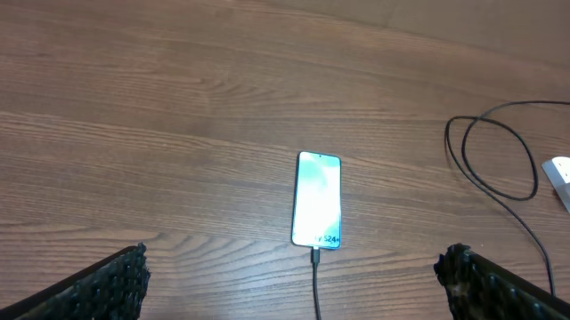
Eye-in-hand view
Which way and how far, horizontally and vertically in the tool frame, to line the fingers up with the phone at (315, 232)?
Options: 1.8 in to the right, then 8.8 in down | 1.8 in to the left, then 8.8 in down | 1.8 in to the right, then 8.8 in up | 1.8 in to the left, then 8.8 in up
1.8 in to the right, then 8.8 in down

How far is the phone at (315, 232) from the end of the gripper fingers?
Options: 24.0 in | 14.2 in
14.2 in

